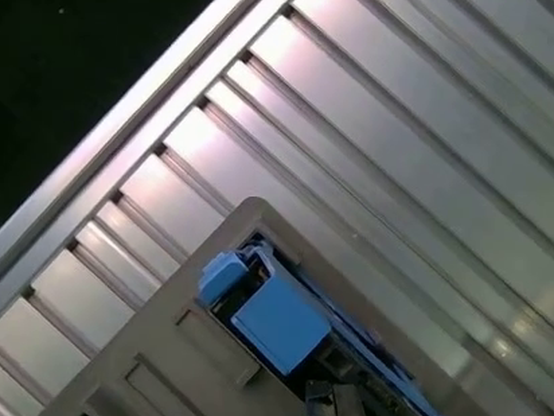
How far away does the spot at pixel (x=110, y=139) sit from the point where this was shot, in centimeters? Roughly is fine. 33 cm
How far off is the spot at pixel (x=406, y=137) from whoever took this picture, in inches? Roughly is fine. 13 in
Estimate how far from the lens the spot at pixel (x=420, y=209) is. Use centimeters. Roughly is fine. 33 cm
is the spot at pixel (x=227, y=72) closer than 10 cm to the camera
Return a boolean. False
